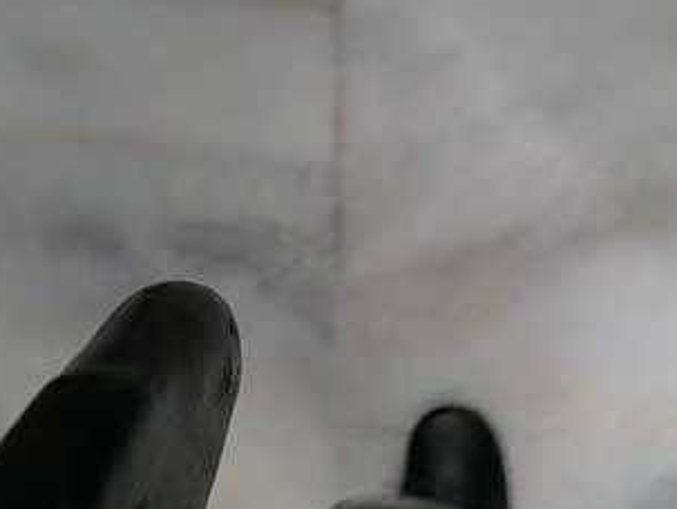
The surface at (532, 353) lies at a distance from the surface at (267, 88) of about 260 mm.
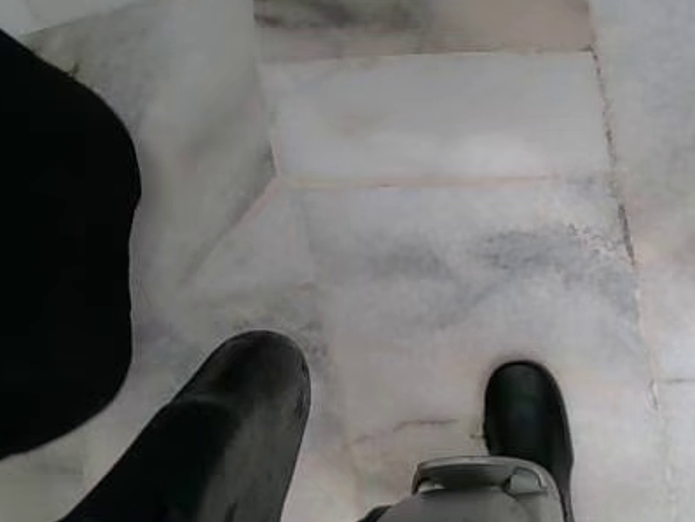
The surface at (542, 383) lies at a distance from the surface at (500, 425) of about 50 mm.
